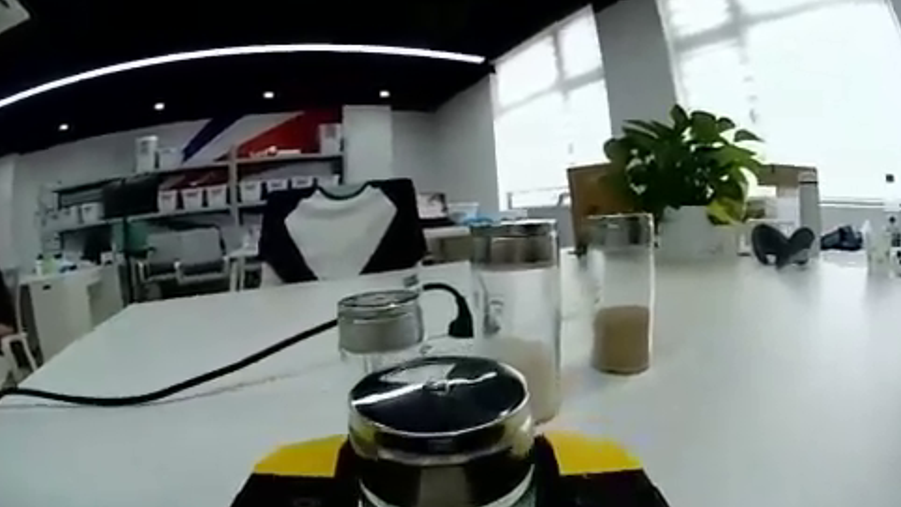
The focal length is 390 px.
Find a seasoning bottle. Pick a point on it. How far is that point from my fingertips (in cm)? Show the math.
Where the fingertips would meet: pixel (442, 417), depth ≈ 12.4 cm
Seasoning bottle: pixel (514, 255), depth ≈ 21.2 cm
Ahead = object depth − fingertip depth = 21.2 − 12.4 = 8.8 cm
Right of the fingertips ≈ 3.8 cm
Down from the fingertips ≈ -5.6 cm
Straight-line distance = √(ahead² + right² + down²) = √(8.8² + 3.8² + (-5.6)²) = 11.1 cm
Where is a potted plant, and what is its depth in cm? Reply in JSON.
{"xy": [688, 167], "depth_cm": 73.2}
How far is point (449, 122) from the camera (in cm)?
503.8
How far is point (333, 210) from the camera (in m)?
1.076
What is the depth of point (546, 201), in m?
3.615
